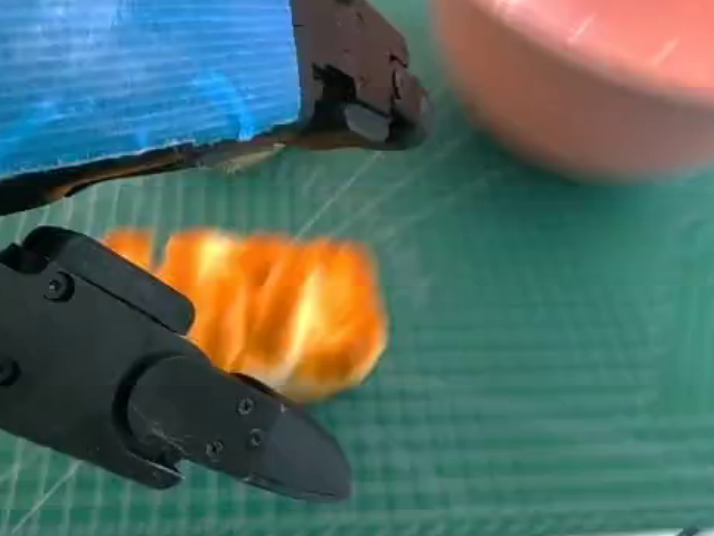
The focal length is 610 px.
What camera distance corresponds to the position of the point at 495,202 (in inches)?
12.14

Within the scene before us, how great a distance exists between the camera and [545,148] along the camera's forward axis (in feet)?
0.880

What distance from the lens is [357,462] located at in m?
0.226

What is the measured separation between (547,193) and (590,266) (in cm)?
4.5

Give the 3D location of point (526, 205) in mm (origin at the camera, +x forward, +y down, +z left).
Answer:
(311, -31, -85)

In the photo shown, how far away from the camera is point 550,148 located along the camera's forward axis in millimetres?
267

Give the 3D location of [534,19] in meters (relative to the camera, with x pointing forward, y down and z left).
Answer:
(0.222, -0.090, -0.064)

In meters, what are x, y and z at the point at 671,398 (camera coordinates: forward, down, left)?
(0.264, 0.054, -0.129)

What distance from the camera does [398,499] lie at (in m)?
0.222

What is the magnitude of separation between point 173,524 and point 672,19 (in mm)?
353

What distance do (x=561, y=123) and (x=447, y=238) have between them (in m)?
0.073

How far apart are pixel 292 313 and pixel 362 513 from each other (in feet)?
0.255

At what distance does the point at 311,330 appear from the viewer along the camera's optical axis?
198 mm

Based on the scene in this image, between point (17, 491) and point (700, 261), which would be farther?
point (700, 261)

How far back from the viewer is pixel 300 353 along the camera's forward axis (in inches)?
7.73

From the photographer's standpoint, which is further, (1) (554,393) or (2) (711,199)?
(2) (711,199)

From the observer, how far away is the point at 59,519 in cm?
19.7

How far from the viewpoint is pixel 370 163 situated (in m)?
0.310

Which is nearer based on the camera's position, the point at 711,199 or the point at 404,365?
the point at 404,365

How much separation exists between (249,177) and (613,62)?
6.44 inches
